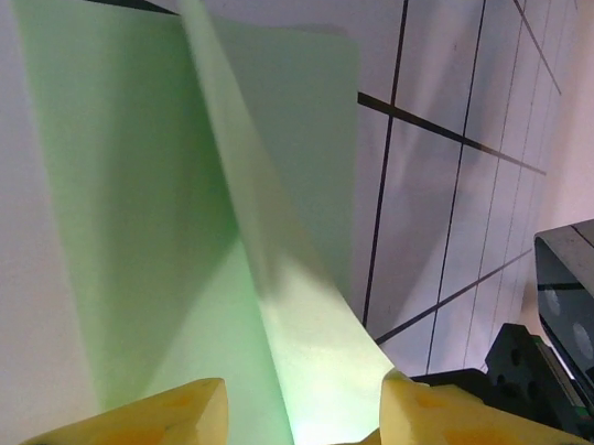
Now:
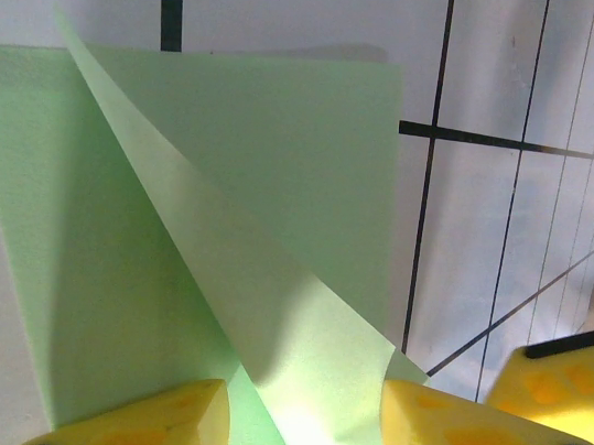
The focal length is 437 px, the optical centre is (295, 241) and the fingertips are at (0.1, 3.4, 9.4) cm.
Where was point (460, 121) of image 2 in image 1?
[413, 108]
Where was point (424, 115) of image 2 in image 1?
[383, 94]
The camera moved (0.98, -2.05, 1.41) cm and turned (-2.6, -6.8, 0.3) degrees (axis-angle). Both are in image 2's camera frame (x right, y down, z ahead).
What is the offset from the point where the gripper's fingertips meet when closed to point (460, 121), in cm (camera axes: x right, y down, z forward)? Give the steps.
In image 1: (413, 108)
Lens distortion: small
Without the rotation = (413, 108) rotated by (2.6, 6.8, -0.3) degrees = (472, 79)
Shift in y = 79 − 121 = -42 px
Pixels from centre = 79 − 241 = -162 px
Depth = (focal length × move down − pixels from centre × move ahead) ÷ shift = (437 × (-2.05) − (-162) × 1.41) ÷ (-42) = (-895.85 − (-228.42)) ÷ (-42) = -667.43 ÷ (-42) = 15.9 cm
Right of the camera = (x − centre x) × depth ÷ focal length = (460 − 295) × 15.9 ÷ 437 = 6.0 cm
Down from the camera = (y − centre y) × depth ÷ focal length = (121 − 241) × 15.9 ÷ 437 = -4.4 cm
From the fingertips = (right, down, depth) − fingertips = (6.0, -4.4, 15.9) − (0.1, 3.4, 9.4) = (5.9, -7.8, 6.5) cm
Would closing now pinch that exact spot? no
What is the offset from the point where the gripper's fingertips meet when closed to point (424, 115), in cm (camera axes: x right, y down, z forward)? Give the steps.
In image 1: (383, 94)
Lens distortion: small
Without the rotation = (383, 94) rotated by (2.6, 6.8, -0.3) degrees = (440, 66)
Shift in y = 66 − 115 = -49 px
Pixels from centre = 66 − 241 = -175 px
Depth = (focal length × move down − pixels from centre × move ahead) ÷ shift = (437 × (-2.05) − (-175) × 1.41) ÷ (-49) = (-895.85 − (-246.75)) ÷ (-49) = -649.1 ÷ (-49) = 13.2 cm
Right of the camera = (x − centre x) × depth ÷ focal length = (424 − 295) × 13.2 ÷ 437 = 3.9 cm
Down from the camera = (y − centre y) × depth ÷ focal length = (115 − 241) × 13.2 ÷ 437 = -3.8 cm
From the fingertips = (right, down, depth) − fingertips = (3.9, -3.8, 13.2) − (0.1, 3.4, 9.4) = (3.8, -7.2, 3.8) cm
Would closing now pinch that exact spot? no
